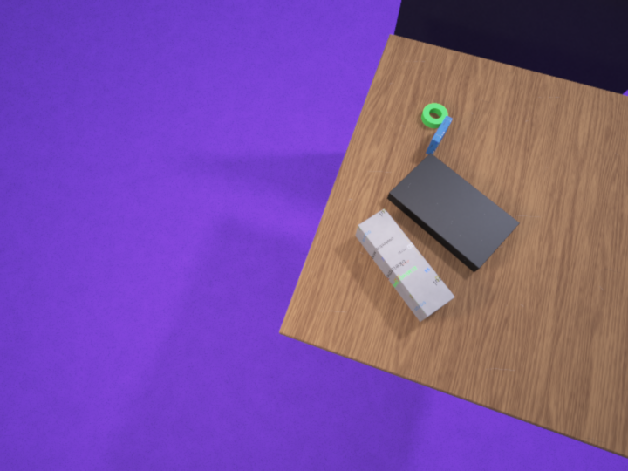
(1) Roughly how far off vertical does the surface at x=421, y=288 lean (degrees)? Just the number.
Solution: 90
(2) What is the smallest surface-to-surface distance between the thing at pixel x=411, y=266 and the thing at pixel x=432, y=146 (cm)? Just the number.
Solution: 21.2
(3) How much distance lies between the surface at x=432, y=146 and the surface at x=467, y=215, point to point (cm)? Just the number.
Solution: 18.4
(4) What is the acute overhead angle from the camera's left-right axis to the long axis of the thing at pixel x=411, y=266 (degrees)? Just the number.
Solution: 56
